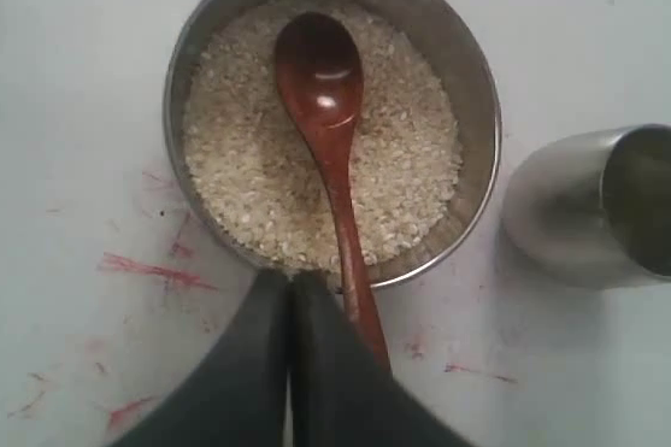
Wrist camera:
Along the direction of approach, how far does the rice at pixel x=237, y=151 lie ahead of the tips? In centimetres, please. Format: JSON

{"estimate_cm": 12.3}

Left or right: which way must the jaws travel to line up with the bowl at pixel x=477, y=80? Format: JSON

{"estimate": "right"}

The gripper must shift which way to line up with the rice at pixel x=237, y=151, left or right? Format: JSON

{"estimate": "left"}

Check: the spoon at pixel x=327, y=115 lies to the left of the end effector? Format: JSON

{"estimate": false}

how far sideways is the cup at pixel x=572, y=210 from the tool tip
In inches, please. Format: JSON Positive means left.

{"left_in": -5.0}

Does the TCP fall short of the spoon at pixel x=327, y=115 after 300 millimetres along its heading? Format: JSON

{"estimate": false}

